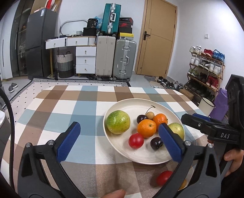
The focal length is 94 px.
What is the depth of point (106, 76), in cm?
166.6
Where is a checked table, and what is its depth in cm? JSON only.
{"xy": [64, 109], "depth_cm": 23.2}
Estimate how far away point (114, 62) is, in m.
1.524
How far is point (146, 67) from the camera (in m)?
2.161
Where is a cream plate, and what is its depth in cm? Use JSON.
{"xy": [122, 147], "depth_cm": 15.9}
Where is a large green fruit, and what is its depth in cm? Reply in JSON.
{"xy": [118, 122], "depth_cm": 16.4}
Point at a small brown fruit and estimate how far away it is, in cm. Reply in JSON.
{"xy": [150, 115], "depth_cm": 21.9}
